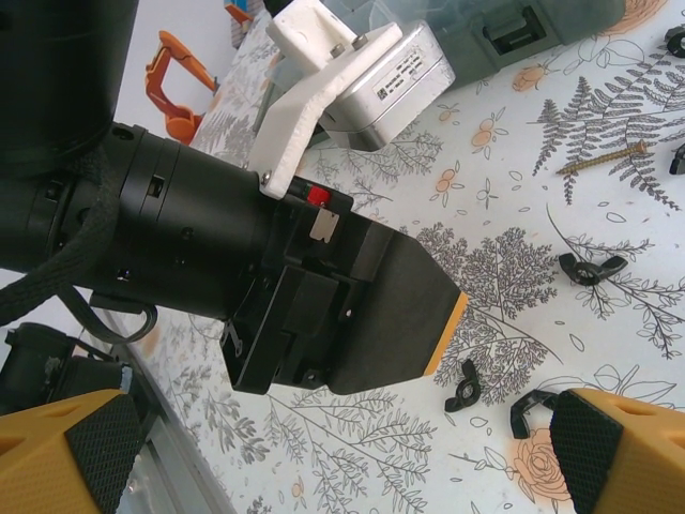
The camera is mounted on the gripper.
Query: Is the box @ (514,27) closer to the image's right edge than to its left edge?
A: yes
B: no
Result: A
Query: Starting at the middle of the photo, does the path to the box @ (514,27) head towards or away from the left border?
A: away from
B: towards
Result: A
Query: In a left-to-right scan of the image, is the brass screw @ (604,157) met before or after the midpoint?
A: before
B: after
Result: B
